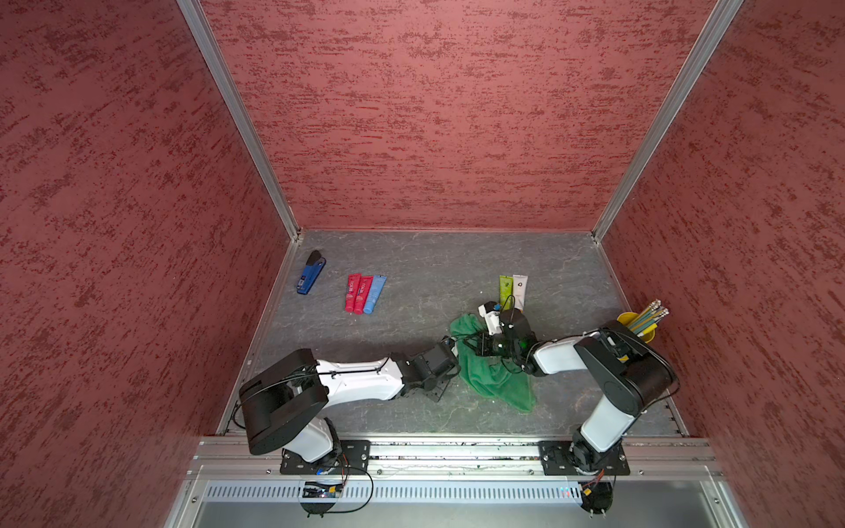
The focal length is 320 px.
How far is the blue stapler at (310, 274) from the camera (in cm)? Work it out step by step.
Edges: (300, 293), (320, 254)
Physical span ≈ 14.8 cm
Apparent span = √((320 - 300)² + (293 - 254)²) = 44 px
Depth = focal length × physical span / apparent span = 320 × 14.8 / 44 = 107.6 cm
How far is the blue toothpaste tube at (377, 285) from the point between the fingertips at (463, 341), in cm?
33.8
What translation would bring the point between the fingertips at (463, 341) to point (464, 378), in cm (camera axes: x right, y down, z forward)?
-0.4, 8.5, -7.0
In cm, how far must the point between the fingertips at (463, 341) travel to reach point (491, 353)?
11.3
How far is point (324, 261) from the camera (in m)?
1.13
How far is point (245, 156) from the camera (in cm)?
96.4
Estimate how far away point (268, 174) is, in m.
1.04
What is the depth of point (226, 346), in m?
0.87
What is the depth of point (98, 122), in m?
0.53
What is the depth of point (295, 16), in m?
0.73
